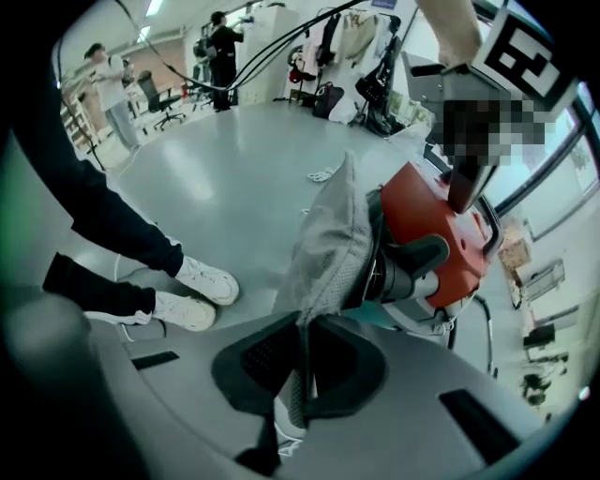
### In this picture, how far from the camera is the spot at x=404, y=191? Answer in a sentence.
From the lens, the spot at x=404, y=191 is about 15.8 cm away.

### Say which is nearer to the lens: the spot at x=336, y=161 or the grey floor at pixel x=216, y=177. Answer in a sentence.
Of the spot at x=336, y=161 and the grey floor at pixel x=216, y=177, the lower depth value goes to the grey floor at pixel x=216, y=177.

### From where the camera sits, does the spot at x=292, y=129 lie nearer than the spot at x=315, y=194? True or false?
false

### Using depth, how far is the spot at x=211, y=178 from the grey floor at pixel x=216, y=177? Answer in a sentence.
The spot at x=211, y=178 and the grey floor at pixel x=216, y=177 sit about 2.7 cm from each other.

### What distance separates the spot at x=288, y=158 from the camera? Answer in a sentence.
The distance from the camera to the spot at x=288, y=158 is 84.6 cm.

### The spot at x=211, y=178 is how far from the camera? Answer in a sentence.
Along the camera's viewing axis, the spot at x=211, y=178 is 66.3 cm out.

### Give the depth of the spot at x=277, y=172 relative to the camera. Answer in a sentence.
Relative to the camera, the spot at x=277, y=172 sits at a depth of 76.1 cm.

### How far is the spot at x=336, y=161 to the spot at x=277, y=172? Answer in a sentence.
The vector from the spot at x=336, y=161 to the spot at x=277, y=172 has a length of 44.8 cm.

